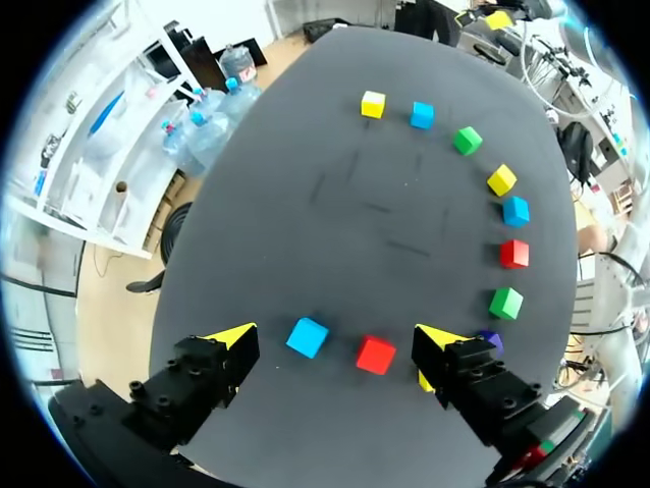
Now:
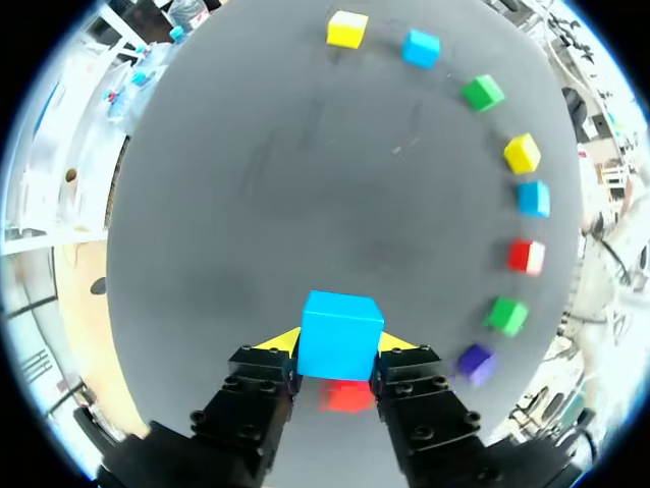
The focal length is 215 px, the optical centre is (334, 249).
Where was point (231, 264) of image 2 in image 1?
[292, 250]
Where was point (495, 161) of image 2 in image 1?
[480, 188]
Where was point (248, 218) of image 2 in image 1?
[308, 221]
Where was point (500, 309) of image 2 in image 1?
[497, 298]
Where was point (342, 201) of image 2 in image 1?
[370, 214]
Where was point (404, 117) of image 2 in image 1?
[410, 163]
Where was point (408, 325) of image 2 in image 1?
[418, 305]
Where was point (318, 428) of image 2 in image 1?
[337, 412]
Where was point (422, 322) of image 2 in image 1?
[429, 304]
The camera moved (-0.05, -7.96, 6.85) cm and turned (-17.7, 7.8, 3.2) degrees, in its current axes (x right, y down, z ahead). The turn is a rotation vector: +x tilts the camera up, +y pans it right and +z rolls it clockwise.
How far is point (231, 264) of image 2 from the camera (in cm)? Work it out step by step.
Match in image 1: (292, 250)
Lens distortion: too large to triangulate
Estimated depth: about 15.7 cm
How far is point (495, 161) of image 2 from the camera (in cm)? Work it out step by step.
Match in image 1: (480, 188)
Lens distortion: too large to triangulate
Estimated depth: about 16.2 cm
